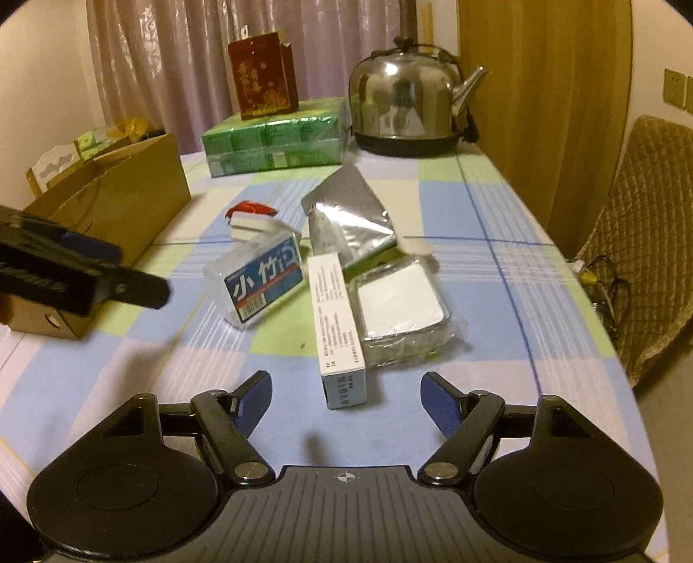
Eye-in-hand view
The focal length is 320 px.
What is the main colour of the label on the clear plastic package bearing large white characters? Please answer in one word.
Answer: Blue
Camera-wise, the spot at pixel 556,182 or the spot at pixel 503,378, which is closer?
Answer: The spot at pixel 503,378.
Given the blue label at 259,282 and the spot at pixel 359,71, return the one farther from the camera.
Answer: The spot at pixel 359,71.
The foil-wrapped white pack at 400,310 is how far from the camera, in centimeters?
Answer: 22.8 cm.
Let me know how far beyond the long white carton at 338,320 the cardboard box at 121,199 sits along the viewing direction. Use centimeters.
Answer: 11.5 cm.
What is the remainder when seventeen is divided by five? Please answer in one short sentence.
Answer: The remainder is two.
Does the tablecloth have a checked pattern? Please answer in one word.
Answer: Yes
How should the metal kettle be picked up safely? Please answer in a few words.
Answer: By its handle, kept upright.
